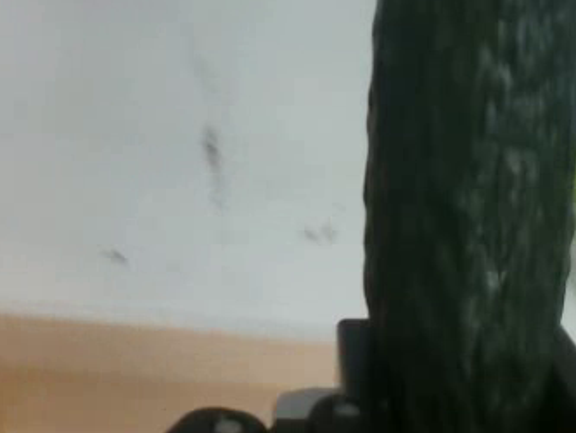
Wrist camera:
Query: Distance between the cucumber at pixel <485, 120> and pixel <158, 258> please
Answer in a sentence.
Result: The actual distance between the cucumber at pixel <485, 120> and pixel <158, 258> is close to 302 mm.
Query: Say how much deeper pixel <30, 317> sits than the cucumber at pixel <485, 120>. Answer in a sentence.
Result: The camera's distance to pixel <30, 317> is greater than its distance to the cucumber at pixel <485, 120> by 276 mm.
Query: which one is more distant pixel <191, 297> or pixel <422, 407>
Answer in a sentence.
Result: Between pixel <191, 297> and pixel <422, 407>, the more distant from the lens is pixel <191, 297>.
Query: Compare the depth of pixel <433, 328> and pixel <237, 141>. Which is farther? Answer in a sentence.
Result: Of pixel <433, 328> and pixel <237, 141>, the more remote from the camera is pixel <237, 141>.
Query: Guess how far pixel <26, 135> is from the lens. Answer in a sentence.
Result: In camera coordinates, pixel <26, 135> has a depth of 448 mm.
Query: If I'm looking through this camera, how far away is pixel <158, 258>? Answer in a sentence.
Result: The distance from the camera to pixel <158, 258> comes out to 428 mm.
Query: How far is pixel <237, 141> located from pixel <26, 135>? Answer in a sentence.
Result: Measured point to point, pixel <237, 141> and pixel <26, 135> are 90 mm apart.
